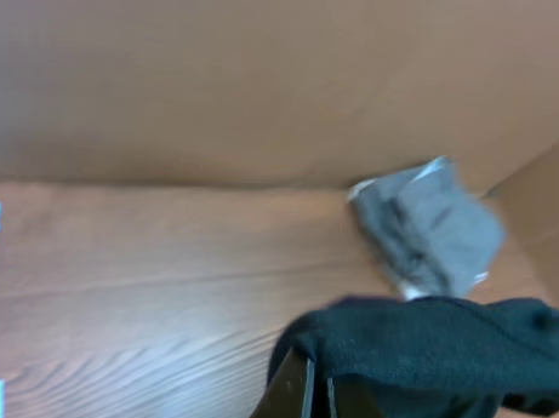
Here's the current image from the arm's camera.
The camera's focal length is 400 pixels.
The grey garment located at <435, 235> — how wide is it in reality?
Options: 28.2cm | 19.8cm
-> 28.2cm
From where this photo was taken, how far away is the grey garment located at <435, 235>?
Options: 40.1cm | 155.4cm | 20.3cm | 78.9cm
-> 78.9cm
